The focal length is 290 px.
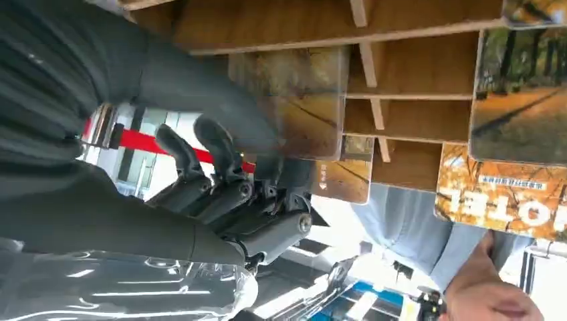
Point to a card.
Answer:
[293, 100]

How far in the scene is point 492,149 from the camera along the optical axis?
8.0cm

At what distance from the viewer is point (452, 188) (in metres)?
0.12
